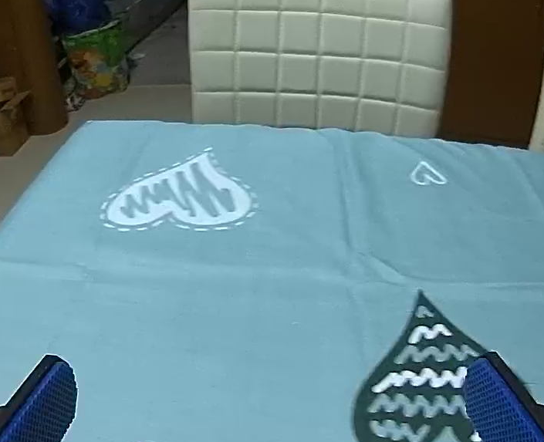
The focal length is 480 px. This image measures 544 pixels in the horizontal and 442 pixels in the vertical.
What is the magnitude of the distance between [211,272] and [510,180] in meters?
0.39

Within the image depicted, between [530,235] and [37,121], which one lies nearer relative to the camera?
[530,235]

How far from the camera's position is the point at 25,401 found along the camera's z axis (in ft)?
0.29

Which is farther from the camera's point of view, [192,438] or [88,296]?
[88,296]

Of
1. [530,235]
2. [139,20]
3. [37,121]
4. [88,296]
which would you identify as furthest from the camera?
[139,20]

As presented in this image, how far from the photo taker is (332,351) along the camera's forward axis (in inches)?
14.33

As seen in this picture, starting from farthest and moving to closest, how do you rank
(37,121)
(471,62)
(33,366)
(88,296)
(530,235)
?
(37,121), (471,62), (530,235), (88,296), (33,366)

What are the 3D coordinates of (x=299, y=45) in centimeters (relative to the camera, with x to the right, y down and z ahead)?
(4.2, -26.6, 68.5)

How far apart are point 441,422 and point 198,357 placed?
7.58 inches

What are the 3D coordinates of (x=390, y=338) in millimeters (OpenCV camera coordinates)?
(97, 95, 373)

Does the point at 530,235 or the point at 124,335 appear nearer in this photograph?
the point at 124,335

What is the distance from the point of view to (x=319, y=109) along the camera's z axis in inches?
28.93

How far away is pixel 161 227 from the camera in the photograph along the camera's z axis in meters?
0.48

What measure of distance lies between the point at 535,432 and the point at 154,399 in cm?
29.9

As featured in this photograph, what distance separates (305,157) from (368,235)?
0.16 metres

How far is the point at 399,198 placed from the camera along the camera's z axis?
20.50 inches

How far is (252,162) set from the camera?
579 millimetres

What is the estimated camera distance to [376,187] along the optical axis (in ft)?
1.77

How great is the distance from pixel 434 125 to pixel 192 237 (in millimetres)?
449

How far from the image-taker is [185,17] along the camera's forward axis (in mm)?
3920

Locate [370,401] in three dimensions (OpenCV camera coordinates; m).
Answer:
(0.073, 0.132, 0.327)

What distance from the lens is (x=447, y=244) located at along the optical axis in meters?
0.46

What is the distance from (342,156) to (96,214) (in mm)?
304
